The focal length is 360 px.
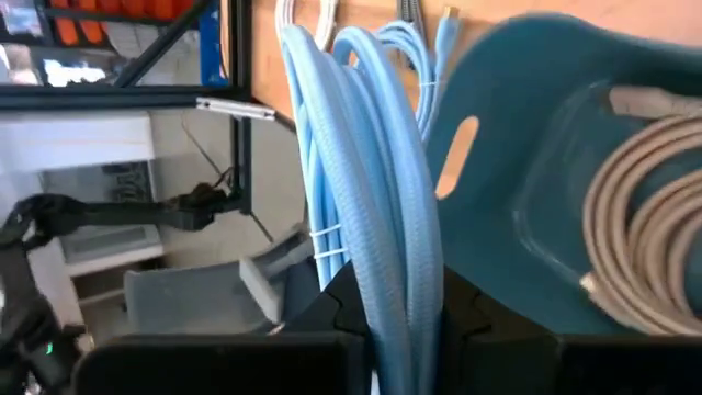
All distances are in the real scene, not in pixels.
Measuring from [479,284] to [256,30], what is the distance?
618mm

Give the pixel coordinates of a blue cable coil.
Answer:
[368,209]

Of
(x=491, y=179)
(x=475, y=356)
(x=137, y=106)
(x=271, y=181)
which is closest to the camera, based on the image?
(x=475, y=356)

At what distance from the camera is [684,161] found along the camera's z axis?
20.6 cm

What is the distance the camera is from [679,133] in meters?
0.20

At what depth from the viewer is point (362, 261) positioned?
6.3cm

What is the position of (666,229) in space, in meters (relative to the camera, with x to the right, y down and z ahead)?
(0.191, 0.018, 0.214)

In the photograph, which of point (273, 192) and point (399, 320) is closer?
point (399, 320)

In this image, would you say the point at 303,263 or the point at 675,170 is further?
the point at 303,263

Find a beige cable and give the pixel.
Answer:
(643, 241)

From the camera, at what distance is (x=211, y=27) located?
91.46 inches

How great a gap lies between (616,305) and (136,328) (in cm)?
145.7

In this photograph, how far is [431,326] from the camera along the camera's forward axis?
0.07 m

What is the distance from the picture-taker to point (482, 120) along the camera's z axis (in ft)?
0.78

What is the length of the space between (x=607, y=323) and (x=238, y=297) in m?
1.41

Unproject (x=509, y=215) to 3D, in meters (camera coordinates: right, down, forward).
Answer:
(0.131, 0.013, 0.296)

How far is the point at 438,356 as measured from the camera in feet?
0.23

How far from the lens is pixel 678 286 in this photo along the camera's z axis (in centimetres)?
21.4

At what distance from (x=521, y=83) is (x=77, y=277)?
6.48 meters
